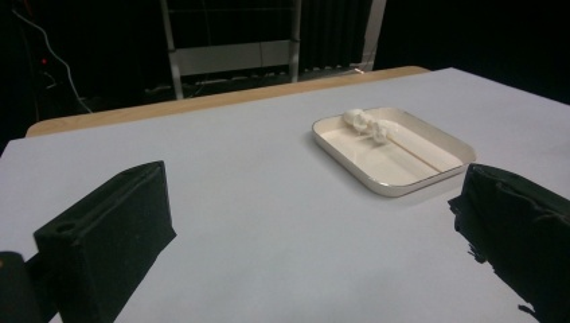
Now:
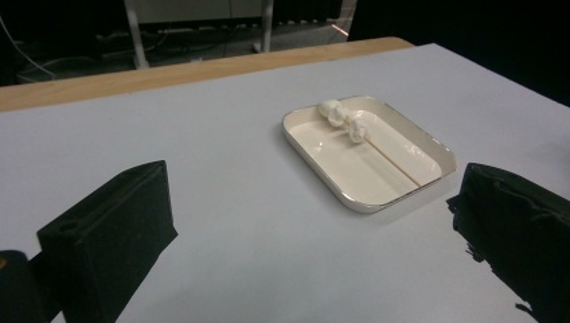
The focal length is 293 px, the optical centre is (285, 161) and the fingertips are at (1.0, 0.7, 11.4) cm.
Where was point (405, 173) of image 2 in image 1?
[428, 164]
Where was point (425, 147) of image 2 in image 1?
[446, 144]
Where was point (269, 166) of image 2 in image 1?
[302, 162]
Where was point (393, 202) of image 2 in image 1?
[418, 184]
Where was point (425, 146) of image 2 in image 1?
[445, 143]
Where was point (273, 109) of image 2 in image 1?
[303, 122]
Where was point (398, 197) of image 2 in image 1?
[422, 179]
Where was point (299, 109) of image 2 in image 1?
[326, 118]
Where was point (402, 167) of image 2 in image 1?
[425, 159]
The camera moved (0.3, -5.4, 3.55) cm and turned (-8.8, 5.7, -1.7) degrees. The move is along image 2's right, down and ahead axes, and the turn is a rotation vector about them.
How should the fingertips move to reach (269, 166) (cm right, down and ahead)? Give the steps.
Match in image 1: (302, 162)
Lens distortion: small
Corrected for the turn = (302, 162) rotated by (8.8, -5.7, 1.7) degrees = (273, 117)
Shift in y = 117 - 166 = -49 px
Pixels from centre = 117 - 161 = -44 px
Depth = (focal length × move down - pixels from centre × move ahead) / shift = (293 × (-5.4) - (-44) × 3.55) / (-49) = (-1582.2 - (-156.2)) / (-49) = -1426 / (-49) = 29.1 cm
Right of the camera = (x - centre x) × depth / focal length = (269 - 285) × 29.1 / 293 = -1.6 cm
Down from the camera = (y - centre y) × depth / focal length = (166 - 161) × 29.1 / 293 = 0.5 cm
Offset = (right, down, depth) - fingertips = (-1.6, 0.5, 29.1) - (1.0, 0.7, 11.4) = (-2.6, -0.2, 17.7) cm
Between the fingers? no
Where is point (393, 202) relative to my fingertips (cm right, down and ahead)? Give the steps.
Match in image 1: (418, 184)
Lens distortion: small
Corrected for the turn = (418, 184) rotated by (8.8, -5.7, 1.7) degrees = (384, 142)
Shift in y = 142 - 202 = -60 px
Pixels from centre = 142 - 161 = -19 px
Depth = (focal length × move down - pixels from centre × move ahead) / shift = (293 × (-5.4) - (-19) × 3.55) / (-60) = (-1582.2 - (-67.45)) / (-60) = -1514.75 / (-60) = 25.2 cm
Right of the camera = (x - centre x) × depth / focal length = (393 - 285) × 25.2 / 293 = 9.3 cm
Down from the camera = (y - centre y) × depth / focal length = (202 - 161) × 25.2 / 293 = 3.5 cm
Offset = (right, down, depth) - fingertips = (9.3, 3.5, 25.2) - (1.0, 0.7, 11.4) = (8.3, 2.8, 13.8) cm
Between the fingers? no
